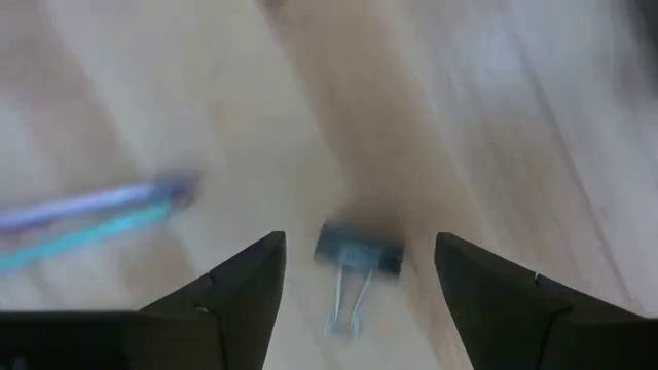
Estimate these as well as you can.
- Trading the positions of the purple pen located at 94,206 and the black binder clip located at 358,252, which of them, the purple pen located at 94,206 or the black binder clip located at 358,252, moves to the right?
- the purple pen
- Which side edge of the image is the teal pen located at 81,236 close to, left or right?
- left
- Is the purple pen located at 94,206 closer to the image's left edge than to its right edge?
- yes
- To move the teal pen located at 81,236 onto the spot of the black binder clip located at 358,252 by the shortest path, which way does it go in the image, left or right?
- right
